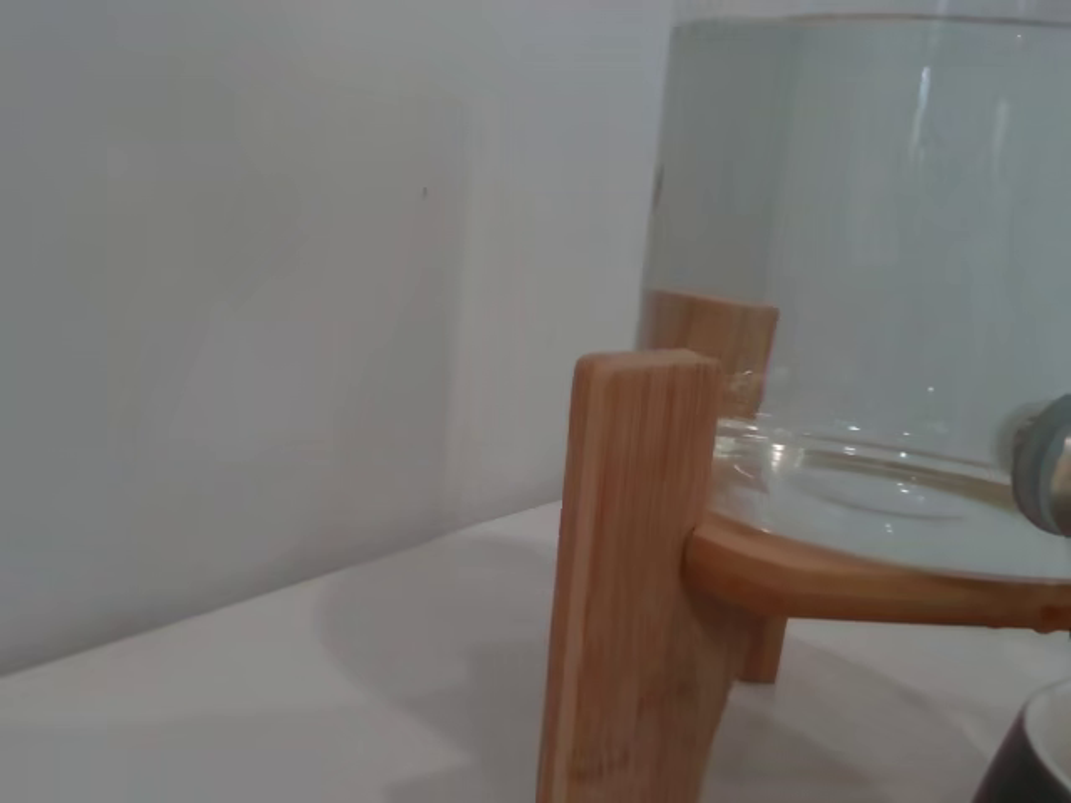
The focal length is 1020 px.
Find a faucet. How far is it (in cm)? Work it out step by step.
Location: (1046, 467)
Opposite edges: (1040, 410), (1040, 529)
Size in pixels = 529 - 410 = 119 px
Actual size: about 2.5 cm
Distance from the camera = focal length * actual size / size in pixels = 1020 * 2.5 / 119 = 21.4 cm
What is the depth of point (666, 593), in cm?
24.0
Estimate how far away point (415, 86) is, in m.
0.416
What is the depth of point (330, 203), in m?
0.400
